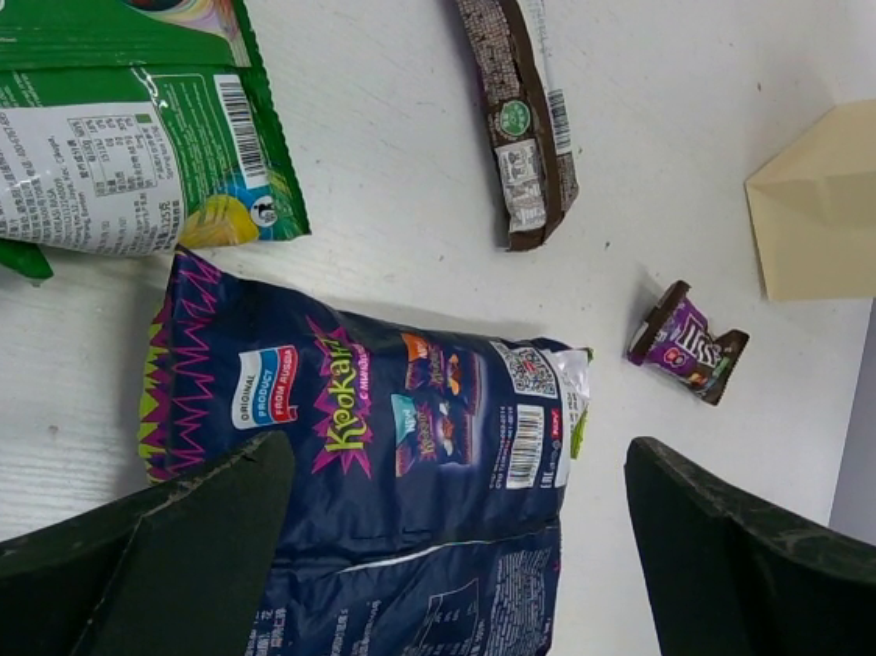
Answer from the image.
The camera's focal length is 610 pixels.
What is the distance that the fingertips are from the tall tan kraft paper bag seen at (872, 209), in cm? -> 44.2cm.
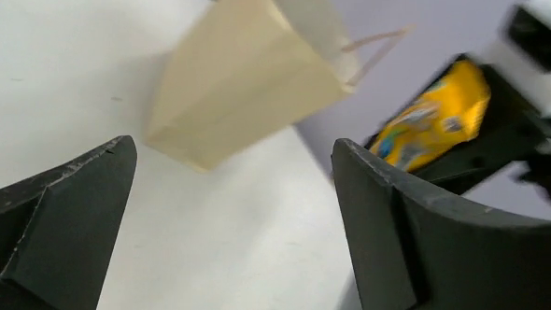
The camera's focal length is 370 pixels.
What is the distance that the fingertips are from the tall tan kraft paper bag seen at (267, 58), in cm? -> 27.7cm.
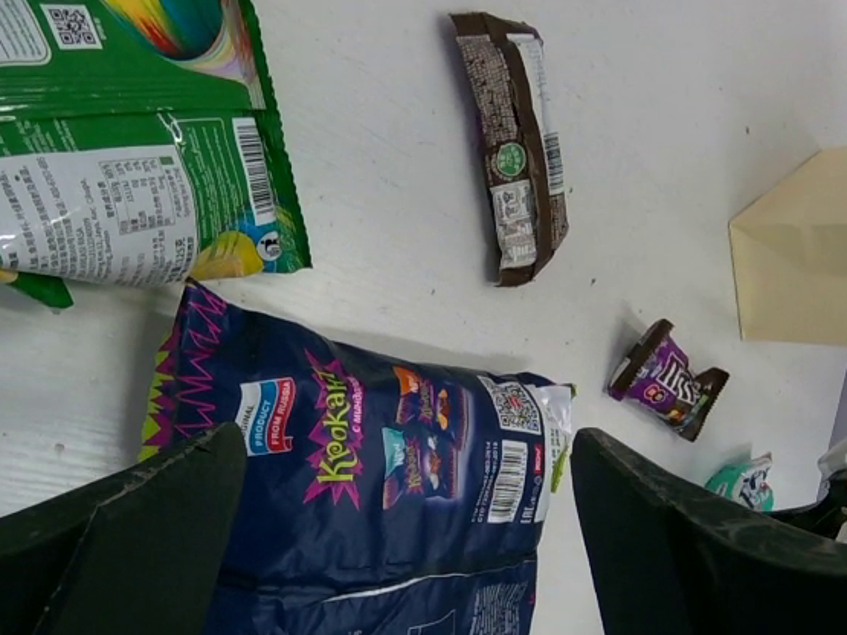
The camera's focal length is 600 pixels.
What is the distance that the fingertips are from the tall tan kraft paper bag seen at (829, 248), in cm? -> 44.8cm.
